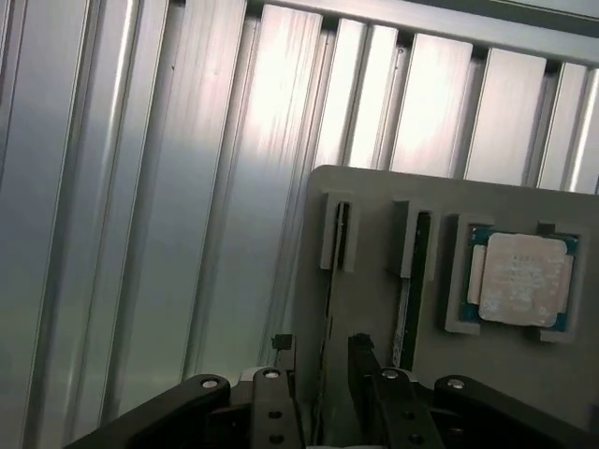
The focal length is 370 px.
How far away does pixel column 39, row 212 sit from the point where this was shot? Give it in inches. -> 7.6
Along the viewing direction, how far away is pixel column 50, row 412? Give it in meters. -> 0.200
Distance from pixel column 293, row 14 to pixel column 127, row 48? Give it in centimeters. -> 8.8
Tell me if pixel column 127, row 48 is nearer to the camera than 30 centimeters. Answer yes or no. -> Yes.
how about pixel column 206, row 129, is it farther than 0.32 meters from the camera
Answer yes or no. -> No.
